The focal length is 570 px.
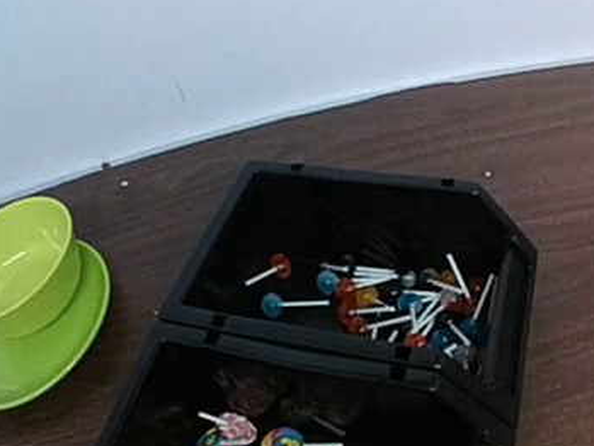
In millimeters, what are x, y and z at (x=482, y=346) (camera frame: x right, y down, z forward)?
(94, 63, 277)

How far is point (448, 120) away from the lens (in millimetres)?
479

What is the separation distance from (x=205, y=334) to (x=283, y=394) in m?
0.048

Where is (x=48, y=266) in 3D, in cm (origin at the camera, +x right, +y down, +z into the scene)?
(-19.3, 2.9, 41.6)

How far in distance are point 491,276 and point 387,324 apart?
0.068 metres

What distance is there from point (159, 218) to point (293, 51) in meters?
0.192

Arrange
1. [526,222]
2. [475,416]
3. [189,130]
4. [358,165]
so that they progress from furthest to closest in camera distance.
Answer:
[189,130] → [358,165] → [526,222] → [475,416]

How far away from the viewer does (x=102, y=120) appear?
52.8cm

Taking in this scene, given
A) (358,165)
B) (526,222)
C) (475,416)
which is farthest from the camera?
(358,165)

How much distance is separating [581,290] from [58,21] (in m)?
0.462

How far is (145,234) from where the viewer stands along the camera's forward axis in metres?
0.449

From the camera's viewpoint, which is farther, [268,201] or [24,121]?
[24,121]

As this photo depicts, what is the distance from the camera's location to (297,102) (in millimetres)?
548

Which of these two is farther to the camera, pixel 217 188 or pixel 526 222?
pixel 217 188

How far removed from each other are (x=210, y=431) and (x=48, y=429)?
0.402 feet

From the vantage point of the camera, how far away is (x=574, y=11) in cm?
50.2

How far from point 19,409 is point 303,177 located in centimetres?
25.0

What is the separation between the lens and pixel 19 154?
0.536 m

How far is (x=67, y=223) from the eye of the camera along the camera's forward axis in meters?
0.394

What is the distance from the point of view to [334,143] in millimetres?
483

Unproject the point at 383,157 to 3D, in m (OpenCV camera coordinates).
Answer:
(0.069, -0.053, 0.458)

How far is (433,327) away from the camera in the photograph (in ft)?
1.067
